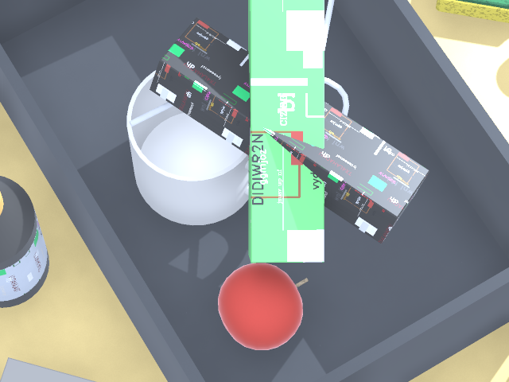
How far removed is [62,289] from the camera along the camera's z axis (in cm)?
124.2

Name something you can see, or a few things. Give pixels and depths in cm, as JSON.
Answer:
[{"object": "box", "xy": [346, 157], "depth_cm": 114.7}]

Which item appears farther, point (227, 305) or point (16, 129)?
point (16, 129)

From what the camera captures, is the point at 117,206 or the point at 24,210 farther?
the point at 117,206

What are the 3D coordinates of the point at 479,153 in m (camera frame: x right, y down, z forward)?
(0.152, -0.026, 1.189)

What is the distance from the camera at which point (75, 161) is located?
1.274 meters

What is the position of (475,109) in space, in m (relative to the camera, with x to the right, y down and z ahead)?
(0.146, -0.054, 1.162)

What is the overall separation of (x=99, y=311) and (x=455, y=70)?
300mm

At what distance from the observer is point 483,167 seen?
1.196m

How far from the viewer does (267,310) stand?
1174mm

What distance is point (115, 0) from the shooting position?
4.336 feet

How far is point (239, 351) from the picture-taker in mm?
1223

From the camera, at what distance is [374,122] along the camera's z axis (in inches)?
50.62

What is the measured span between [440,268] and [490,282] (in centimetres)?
12.8

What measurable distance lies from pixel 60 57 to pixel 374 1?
0.242 meters

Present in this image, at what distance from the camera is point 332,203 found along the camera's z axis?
45.67 inches

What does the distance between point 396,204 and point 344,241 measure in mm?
121

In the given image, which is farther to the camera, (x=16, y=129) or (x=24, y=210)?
(x=16, y=129)
